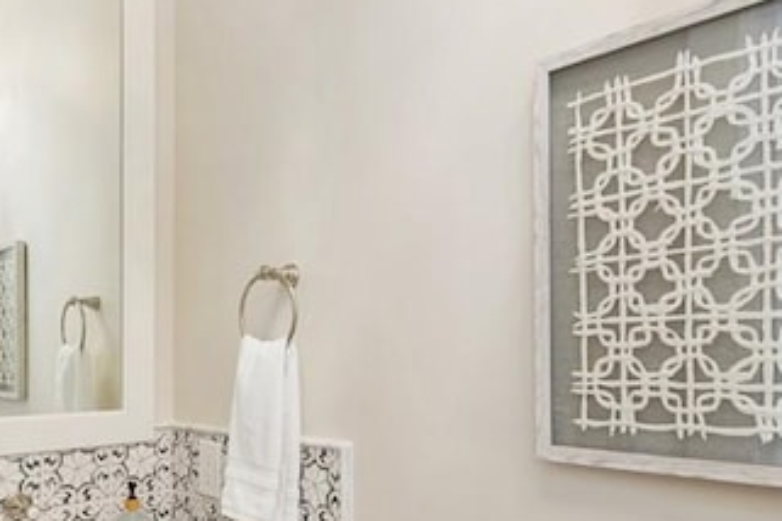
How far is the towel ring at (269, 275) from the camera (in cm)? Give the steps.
Edges: (287, 263), (287, 344)
Actual span ≈ 15.7 cm
Span in pixels = 344 − 263 = 81 px
Focal length ≈ 710 px
Depth = focal length × actual span ÷ span in pixels = 710 × 15.7 ÷ 81 = 137.6 cm
